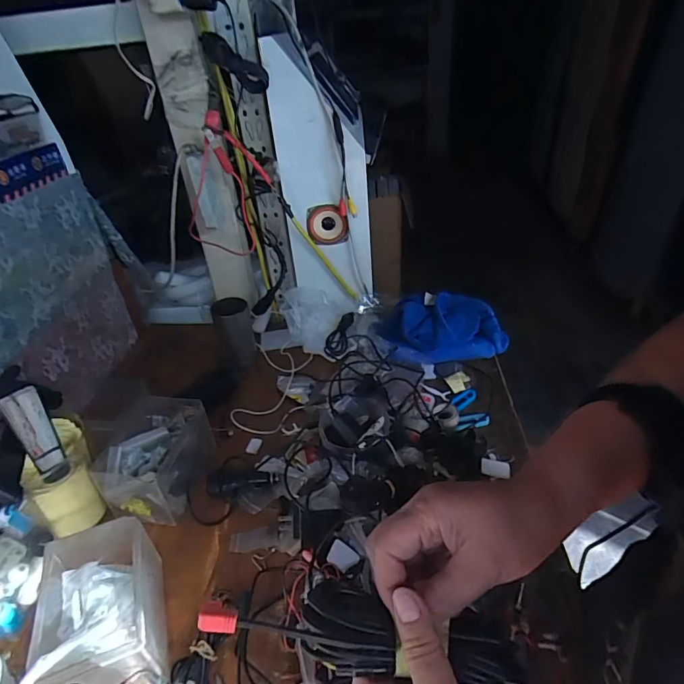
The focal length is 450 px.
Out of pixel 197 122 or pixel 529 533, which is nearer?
pixel 529 533

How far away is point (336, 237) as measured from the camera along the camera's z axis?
2.748ft

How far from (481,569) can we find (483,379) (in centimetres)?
52.3

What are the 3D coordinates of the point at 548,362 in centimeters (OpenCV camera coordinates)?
(80.9, 8.0, 175.3)

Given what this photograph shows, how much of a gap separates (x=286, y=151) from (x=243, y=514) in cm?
68.7

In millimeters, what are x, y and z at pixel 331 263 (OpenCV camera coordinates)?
(-20, -150, 858)

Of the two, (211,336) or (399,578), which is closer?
(399,578)

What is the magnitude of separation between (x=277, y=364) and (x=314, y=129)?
447 millimetres

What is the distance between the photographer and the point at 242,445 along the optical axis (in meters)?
0.68

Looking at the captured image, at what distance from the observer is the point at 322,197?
1116 mm

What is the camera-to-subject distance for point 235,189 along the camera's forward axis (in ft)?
2.64

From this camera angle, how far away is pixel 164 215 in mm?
1135

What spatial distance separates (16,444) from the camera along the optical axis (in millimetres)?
501

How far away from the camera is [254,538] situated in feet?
1.80

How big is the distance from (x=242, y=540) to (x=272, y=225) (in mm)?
562

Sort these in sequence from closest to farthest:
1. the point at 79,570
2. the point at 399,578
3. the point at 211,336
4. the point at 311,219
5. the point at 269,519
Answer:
the point at 399,578
the point at 79,570
the point at 269,519
the point at 311,219
the point at 211,336

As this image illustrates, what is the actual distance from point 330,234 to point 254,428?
38.2 centimetres

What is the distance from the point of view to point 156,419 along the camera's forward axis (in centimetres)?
64.9

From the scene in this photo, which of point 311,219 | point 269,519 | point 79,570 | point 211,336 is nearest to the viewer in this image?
point 79,570

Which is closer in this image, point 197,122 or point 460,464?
point 460,464

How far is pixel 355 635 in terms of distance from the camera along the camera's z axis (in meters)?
0.24

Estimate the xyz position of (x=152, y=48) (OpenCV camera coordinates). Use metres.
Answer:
(-0.287, -0.443, 0.677)

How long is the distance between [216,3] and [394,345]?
0.57m
